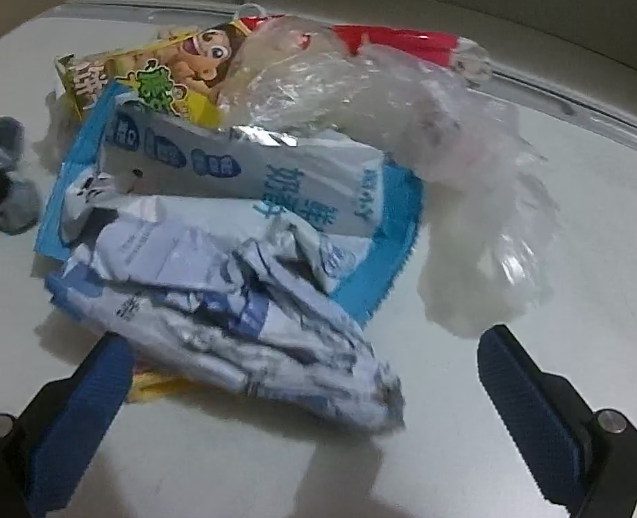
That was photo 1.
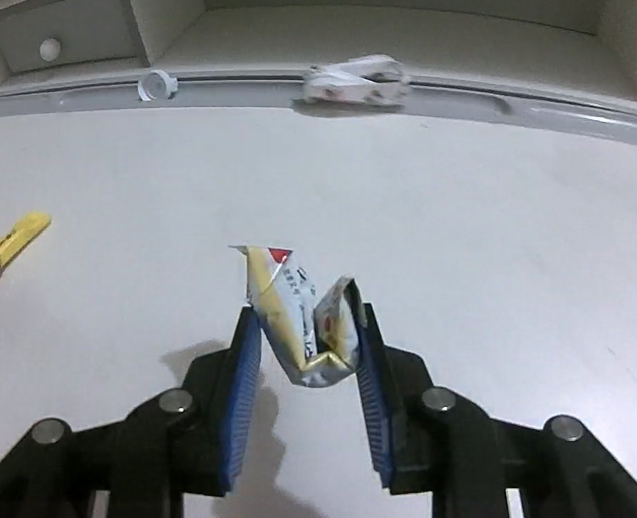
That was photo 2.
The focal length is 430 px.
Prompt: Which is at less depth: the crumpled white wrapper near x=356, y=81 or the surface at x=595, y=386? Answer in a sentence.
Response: Of the crumpled white wrapper near x=356, y=81 and the surface at x=595, y=386, nearest the camera position is the surface at x=595, y=386.

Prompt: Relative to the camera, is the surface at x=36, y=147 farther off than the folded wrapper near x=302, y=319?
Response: Yes.

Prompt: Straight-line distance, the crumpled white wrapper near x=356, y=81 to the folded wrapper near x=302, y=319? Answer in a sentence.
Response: The estimated distance from the folded wrapper near x=302, y=319 to the crumpled white wrapper near x=356, y=81 is 22.4 cm.

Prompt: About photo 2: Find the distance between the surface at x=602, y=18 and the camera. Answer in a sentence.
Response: The range from the camera to the surface at x=602, y=18 is 34.6 cm.

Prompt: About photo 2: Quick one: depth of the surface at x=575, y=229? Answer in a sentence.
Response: The surface at x=575, y=229 appears at a camera distance of 21.8 cm.

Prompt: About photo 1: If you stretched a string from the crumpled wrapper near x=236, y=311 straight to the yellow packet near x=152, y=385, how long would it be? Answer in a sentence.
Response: The actual distance between the crumpled wrapper near x=236, y=311 and the yellow packet near x=152, y=385 is close to 5.3 cm.

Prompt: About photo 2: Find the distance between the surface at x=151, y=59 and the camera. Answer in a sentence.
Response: The range from the camera to the surface at x=151, y=59 is 36.2 cm.

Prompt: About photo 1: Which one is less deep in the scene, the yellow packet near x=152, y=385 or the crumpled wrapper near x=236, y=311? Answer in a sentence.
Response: Between the yellow packet near x=152, y=385 and the crumpled wrapper near x=236, y=311, the one that comes first in depth is the crumpled wrapper.

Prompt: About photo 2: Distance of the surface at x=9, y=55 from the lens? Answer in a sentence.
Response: From the lens, the surface at x=9, y=55 is about 38.4 cm away.

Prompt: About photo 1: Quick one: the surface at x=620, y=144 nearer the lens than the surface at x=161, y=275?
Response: No.

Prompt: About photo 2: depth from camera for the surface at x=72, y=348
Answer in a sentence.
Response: The range from the camera to the surface at x=72, y=348 is 19.6 cm.

